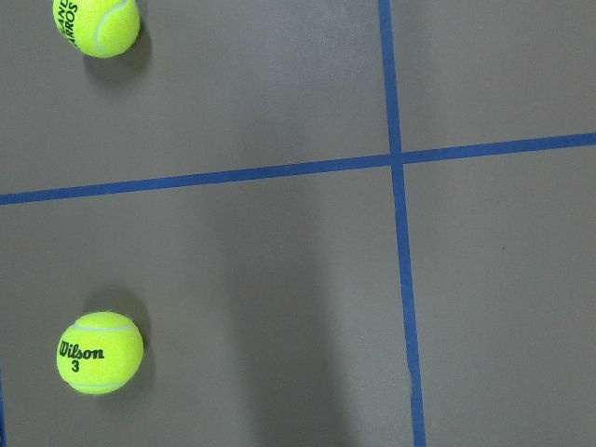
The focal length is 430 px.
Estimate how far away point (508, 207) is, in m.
0.36
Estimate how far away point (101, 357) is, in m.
0.34
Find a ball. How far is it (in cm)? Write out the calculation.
Pixel: (100, 348)
Opposite edges: (100, 312), (100, 394)
Size in pixels = 394 − 312 = 82 px
Physical size ≈ 6.7 cm
Distance from the camera = focal length × physical size ÷ size in pixels = 430 × 6.7 ÷ 82 = 35.1 cm
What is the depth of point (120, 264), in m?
0.41
